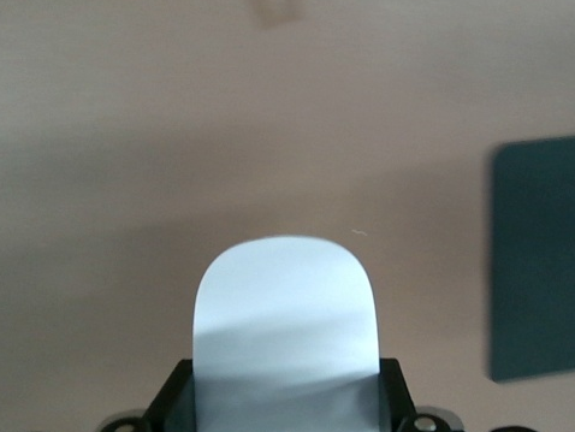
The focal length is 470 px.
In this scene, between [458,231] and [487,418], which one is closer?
[458,231]

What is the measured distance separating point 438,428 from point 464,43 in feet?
0.66

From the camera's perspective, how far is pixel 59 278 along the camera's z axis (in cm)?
27.4

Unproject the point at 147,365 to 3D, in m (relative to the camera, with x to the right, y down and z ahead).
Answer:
(-0.085, 0.091, 0.292)

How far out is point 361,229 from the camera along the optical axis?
0.882ft

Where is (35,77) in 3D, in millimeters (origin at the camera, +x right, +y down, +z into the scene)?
(-127, -70, 241)

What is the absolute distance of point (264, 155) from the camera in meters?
0.26

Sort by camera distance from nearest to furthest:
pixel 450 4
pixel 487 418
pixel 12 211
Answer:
pixel 450 4 < pixel 12 211 < pixel 487 418

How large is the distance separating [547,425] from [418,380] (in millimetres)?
104

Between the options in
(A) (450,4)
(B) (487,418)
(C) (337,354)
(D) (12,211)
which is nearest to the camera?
(C) (337,354)

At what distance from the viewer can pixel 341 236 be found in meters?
0.27

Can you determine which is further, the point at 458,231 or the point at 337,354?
the point at 458,231

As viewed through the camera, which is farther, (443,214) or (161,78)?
(443,214)

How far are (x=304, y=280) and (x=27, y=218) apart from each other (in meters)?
0.18

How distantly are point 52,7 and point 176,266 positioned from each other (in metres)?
0.15

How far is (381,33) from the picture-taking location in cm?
23.7

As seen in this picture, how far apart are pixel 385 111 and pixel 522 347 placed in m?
0.18

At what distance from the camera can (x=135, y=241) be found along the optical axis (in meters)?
0.27

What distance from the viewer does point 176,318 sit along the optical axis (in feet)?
0.93

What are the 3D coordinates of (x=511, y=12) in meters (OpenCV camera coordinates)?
(0.118, -0.107, 0.234)

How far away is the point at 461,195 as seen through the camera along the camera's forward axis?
0.26 meters

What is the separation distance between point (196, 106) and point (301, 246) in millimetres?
125

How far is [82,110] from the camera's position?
24.7 centimetres
